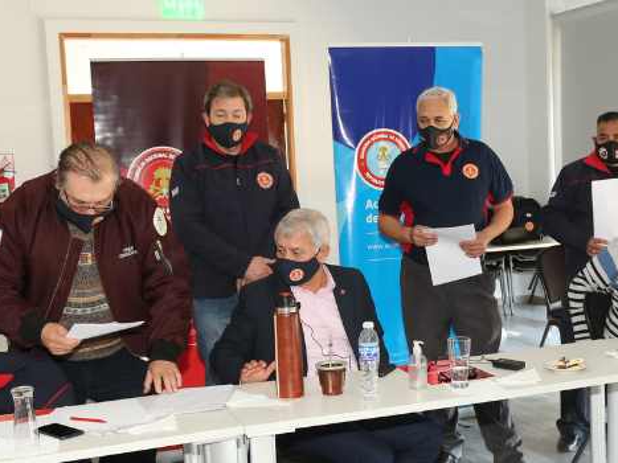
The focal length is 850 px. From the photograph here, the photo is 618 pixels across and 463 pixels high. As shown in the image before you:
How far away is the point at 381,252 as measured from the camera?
19.2 ft

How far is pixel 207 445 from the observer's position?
2.37 meters

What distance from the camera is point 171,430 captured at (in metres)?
2.18

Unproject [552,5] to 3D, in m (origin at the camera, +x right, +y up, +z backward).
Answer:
(2.30, 2.13, -7.87)

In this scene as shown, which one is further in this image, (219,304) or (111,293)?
(219,304)

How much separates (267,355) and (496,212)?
62.4 inches

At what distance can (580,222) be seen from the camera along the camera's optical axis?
4.15 meters

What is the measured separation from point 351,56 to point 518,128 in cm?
239

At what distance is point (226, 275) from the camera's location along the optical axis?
364 centimetres

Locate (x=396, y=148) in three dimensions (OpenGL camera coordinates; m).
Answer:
(0.62, 0.58, -5.96)

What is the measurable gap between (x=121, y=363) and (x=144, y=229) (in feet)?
1.42

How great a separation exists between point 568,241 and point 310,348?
1.73 metres

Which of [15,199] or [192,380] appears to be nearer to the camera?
[15,199]

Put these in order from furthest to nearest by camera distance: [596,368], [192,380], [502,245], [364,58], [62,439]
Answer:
[502,245] → [364,58] → [192,380] → [596,368] → [62,439]

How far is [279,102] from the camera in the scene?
6.78 meters

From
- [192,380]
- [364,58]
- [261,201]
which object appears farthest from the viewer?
[364,58]

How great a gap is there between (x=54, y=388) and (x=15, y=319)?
0.23 m

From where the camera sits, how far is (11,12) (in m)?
6.31

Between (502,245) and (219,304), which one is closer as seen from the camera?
(219,304)

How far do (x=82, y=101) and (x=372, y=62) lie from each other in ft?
7.25

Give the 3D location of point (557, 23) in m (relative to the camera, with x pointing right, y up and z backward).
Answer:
(2.35, 1.97, -7.87)

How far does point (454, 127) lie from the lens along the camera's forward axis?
12.2ft

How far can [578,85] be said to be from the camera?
7711 mm
